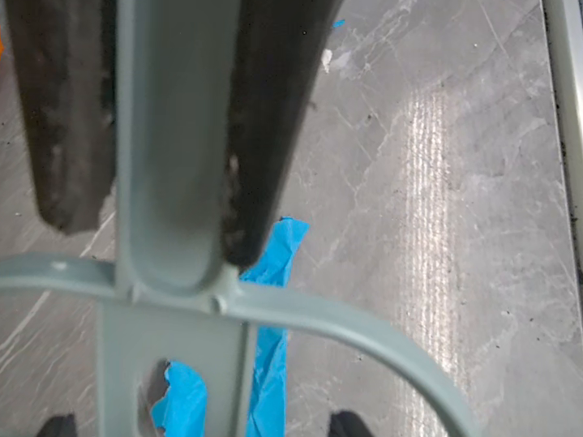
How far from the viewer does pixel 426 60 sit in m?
0.31

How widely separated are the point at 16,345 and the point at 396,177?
0.20 m

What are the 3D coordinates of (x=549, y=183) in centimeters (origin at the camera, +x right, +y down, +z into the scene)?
(12.7, -1.9, 30.0)

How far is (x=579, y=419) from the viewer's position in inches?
10.85

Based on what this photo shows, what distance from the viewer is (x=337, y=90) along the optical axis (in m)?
0.30

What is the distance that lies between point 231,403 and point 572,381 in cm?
23.2

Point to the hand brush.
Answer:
(167, 130)

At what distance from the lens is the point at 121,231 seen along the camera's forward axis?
7.2cm

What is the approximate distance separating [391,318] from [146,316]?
204mm

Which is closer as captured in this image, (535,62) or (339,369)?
(339,369)

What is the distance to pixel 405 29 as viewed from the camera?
31.0 cm

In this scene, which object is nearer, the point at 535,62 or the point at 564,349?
the point at 564,349

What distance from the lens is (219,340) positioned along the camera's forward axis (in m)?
0.08

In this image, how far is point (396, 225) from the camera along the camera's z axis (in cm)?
28.3

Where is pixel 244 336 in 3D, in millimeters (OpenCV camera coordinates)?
(-8, 16, 84)

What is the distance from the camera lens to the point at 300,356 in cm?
26.2

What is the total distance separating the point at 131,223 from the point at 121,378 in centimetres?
2.9
